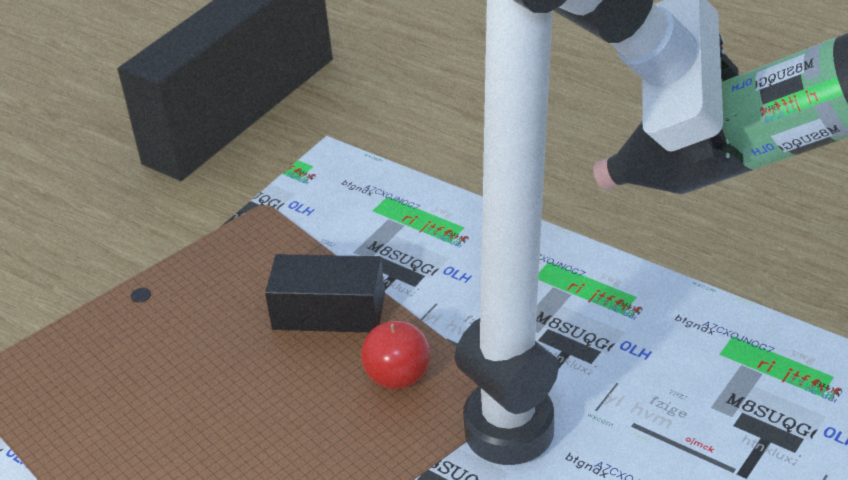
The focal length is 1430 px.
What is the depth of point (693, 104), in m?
1.219
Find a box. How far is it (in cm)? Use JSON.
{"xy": [325, 293], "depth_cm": 144.6}
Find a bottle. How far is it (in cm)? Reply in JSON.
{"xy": [754, 123], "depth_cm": 128.5}
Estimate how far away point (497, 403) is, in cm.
130.1
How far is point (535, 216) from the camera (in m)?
1.172
